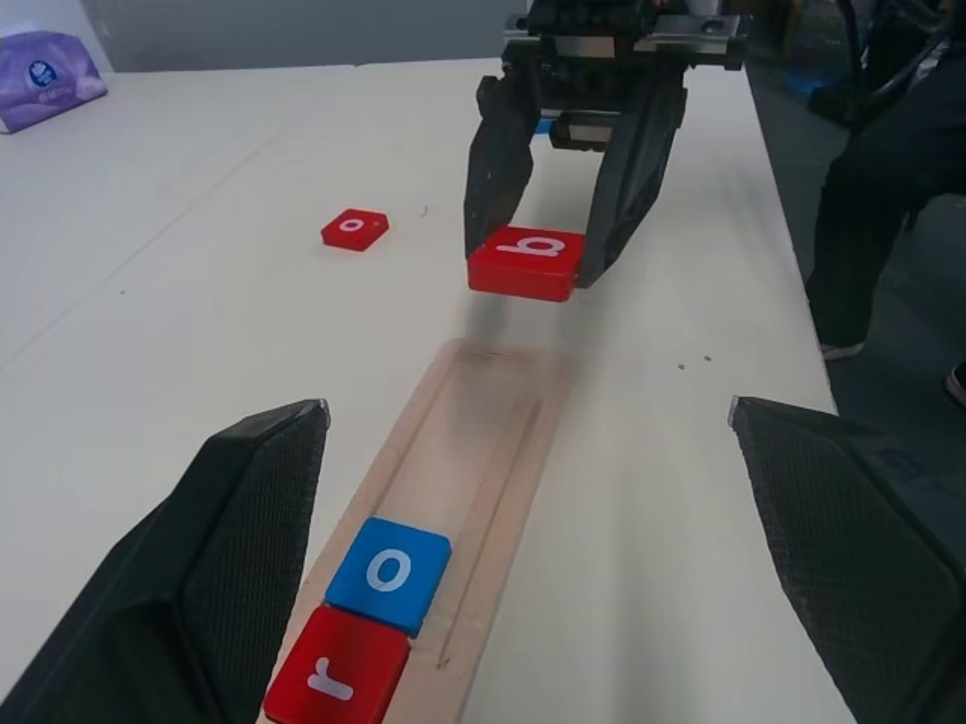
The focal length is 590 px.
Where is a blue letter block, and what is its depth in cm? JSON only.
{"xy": [387, 576], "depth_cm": 19.3}
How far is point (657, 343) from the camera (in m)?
0.283
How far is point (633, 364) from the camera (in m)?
0.273
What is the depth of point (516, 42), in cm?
19.9
